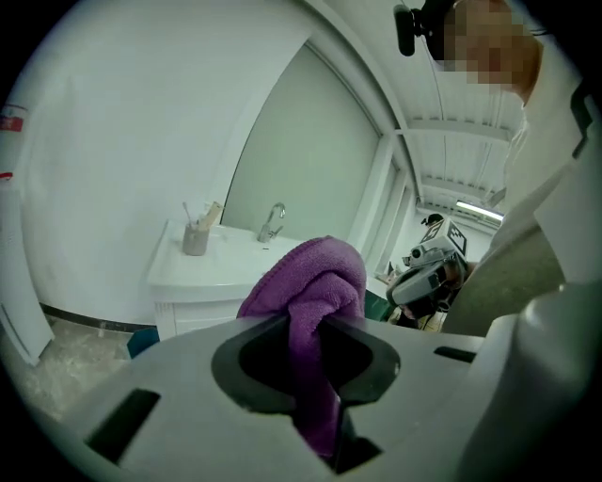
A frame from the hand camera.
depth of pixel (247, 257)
57.9 centimeters
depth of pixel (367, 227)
175.8 centimeters
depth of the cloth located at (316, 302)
9.0 centimeters
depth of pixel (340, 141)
121.5 centimeters
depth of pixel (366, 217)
169.2 centimeters
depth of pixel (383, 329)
6.3 centimeters
